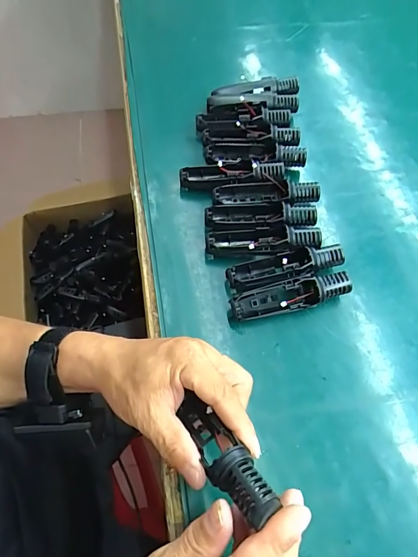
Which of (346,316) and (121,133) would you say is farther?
(121,133)

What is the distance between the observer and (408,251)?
0.427 metres

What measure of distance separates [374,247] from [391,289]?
0.054 m

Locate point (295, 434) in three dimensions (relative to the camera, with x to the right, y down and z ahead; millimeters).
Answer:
(75, 136, 327)

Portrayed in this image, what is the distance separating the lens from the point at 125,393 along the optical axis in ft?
0.899

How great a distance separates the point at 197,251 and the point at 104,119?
4.716ft

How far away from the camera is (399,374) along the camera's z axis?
0.358 metres

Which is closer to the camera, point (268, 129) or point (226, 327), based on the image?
point (226, 327)

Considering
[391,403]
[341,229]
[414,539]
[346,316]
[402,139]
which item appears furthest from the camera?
[402,139]

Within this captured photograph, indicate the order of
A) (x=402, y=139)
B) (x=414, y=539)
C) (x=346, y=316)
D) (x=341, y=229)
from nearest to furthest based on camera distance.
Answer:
(x=414, y=539) < (x=346, y=316) < (x=341, y=229) < (x=402, y=139)

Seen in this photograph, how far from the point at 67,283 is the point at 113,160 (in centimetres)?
104.8

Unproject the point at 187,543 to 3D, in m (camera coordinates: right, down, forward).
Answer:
(-0.013, 0.160, 0.226)

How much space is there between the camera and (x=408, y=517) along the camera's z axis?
29.9cm

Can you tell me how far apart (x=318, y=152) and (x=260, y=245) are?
0.624ft

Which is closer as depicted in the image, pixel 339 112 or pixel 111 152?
pixel 339 112

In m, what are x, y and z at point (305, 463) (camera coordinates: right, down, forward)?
(0.081, 0.155, 0.314)

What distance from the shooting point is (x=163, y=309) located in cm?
37.9

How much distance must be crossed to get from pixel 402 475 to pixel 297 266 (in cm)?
20.4

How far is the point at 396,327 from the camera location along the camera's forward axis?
0.379 metres

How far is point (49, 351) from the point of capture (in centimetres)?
30.2

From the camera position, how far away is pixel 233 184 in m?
0.440

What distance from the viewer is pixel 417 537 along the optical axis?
29.2cm

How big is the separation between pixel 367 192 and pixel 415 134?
0.138m
